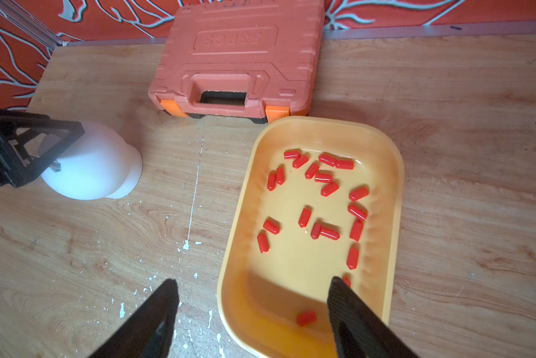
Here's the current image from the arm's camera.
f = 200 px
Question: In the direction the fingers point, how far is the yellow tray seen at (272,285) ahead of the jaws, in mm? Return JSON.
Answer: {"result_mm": 117}

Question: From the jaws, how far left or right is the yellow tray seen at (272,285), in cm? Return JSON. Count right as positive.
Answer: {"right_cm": 2.4}

